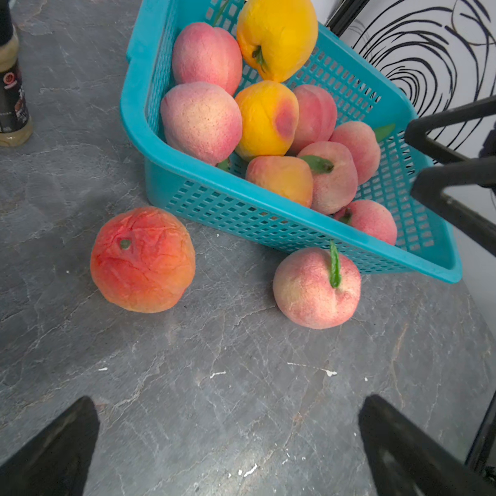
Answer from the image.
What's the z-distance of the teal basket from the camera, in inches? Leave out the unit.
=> 6.1
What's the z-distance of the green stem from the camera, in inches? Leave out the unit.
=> 9.8
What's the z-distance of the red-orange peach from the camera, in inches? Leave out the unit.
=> 6.8
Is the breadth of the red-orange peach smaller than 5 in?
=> Yes.
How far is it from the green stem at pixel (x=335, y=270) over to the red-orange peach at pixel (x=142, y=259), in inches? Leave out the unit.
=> 6.6
